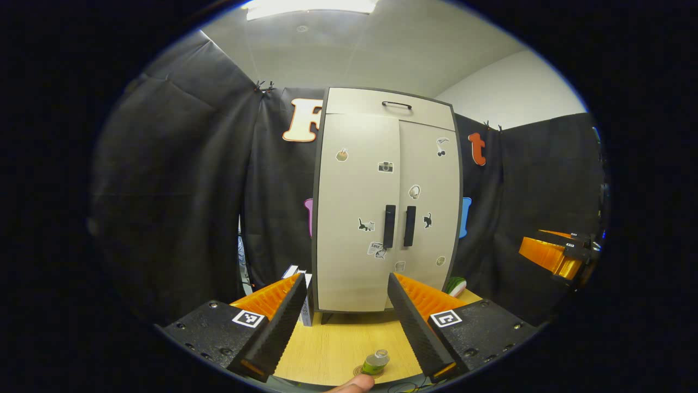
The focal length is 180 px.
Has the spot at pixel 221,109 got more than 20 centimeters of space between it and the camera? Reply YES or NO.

YES

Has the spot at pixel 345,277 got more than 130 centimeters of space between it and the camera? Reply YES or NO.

NO

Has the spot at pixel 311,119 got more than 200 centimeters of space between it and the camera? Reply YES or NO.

NO

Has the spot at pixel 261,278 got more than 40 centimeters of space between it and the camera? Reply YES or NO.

YES

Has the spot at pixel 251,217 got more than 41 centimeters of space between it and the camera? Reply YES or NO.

YES

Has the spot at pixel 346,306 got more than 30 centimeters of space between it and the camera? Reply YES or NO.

YES

